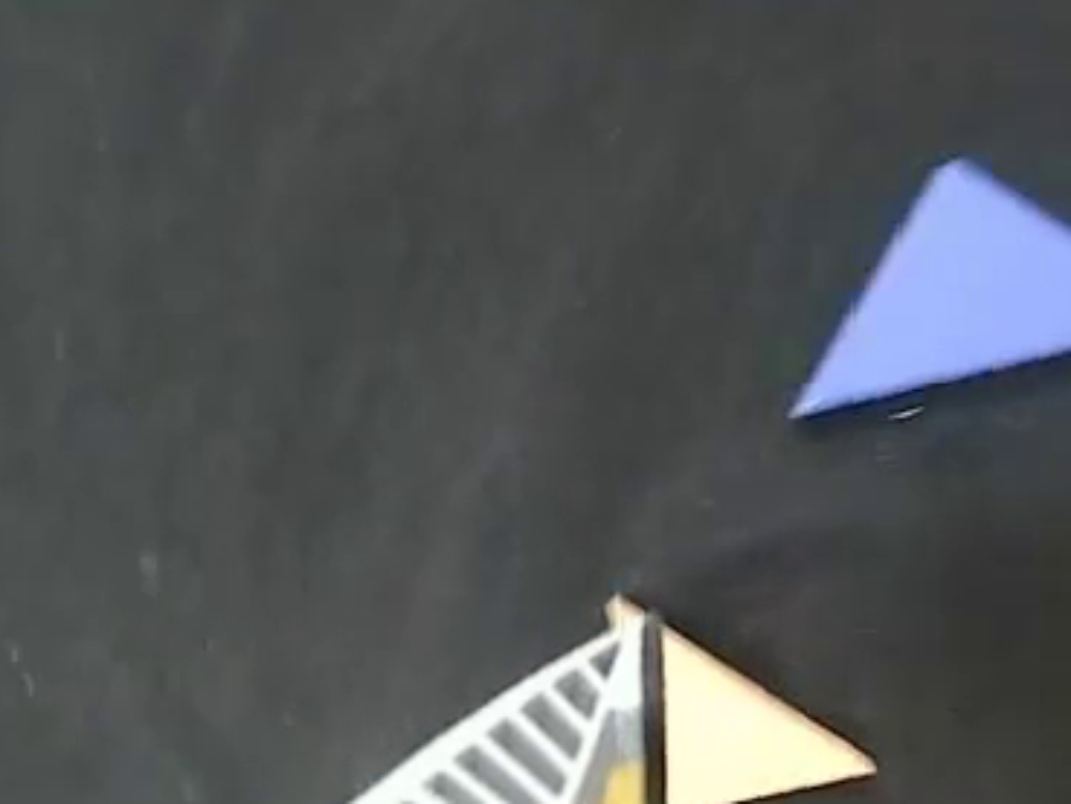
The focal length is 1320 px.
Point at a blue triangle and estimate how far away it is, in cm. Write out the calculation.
Position in the image: (982, 285)
Endpoints: (951, 165), (998, 365)
Size in pixels = √((998 − 951)² + (365 − 165)²) = 205 px
True size ≈ 3.4 cm
Depth = focal length × true size / size in pixels = 1320 × 3.4 / 205 = 21.9 cm
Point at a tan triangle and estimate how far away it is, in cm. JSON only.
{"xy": [738, 744], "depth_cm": 20.3}
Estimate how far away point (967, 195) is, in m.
0.215
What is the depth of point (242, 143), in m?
0.212
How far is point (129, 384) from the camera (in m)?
0.207
